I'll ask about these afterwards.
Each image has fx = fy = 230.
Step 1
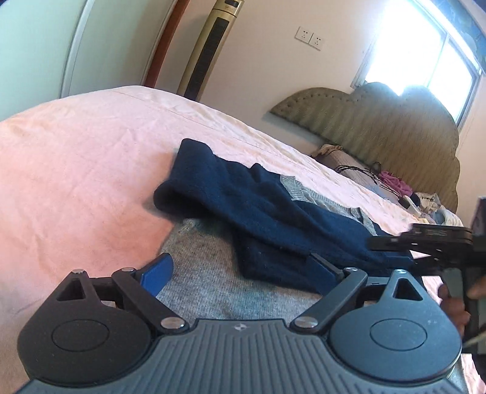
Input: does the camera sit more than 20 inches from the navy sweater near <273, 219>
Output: No.
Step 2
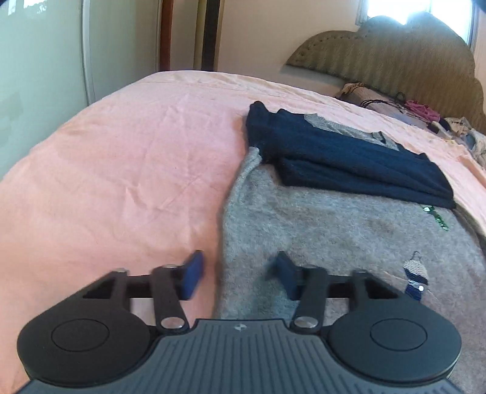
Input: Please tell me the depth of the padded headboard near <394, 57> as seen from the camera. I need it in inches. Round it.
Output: Around 36 inches.
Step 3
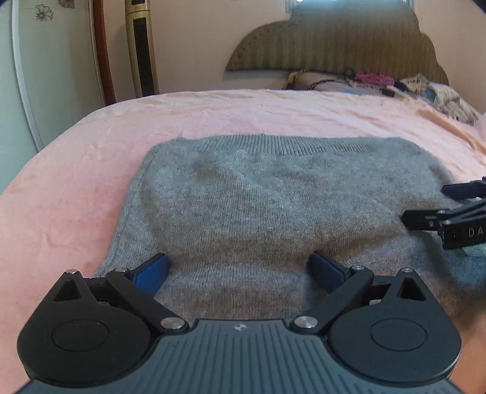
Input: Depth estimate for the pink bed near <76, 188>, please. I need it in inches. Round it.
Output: Around 8 inches.
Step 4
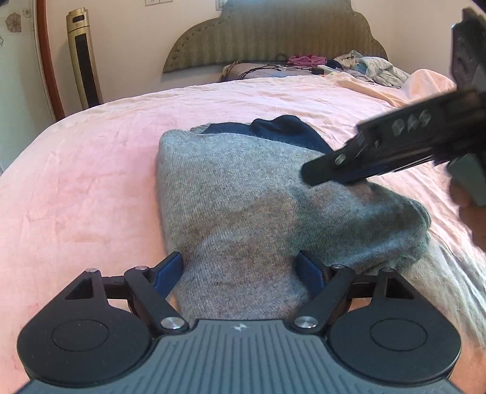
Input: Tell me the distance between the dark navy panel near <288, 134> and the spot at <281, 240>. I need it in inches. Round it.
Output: Around 7 inches.
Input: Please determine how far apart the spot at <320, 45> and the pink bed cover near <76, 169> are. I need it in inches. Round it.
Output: Around 71 inches.
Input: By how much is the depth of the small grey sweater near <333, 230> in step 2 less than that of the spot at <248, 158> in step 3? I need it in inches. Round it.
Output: 2 inches.
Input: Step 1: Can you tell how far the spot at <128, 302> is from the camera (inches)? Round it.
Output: Around 3 inches.
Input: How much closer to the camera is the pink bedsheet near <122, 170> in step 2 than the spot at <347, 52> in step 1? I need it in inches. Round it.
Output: 32 inches.
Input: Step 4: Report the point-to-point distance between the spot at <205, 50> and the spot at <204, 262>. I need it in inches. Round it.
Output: Around 57 inches.
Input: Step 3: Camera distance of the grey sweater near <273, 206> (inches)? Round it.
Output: Around 6 inches.
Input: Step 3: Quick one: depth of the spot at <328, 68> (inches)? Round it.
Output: Around 46 inches.
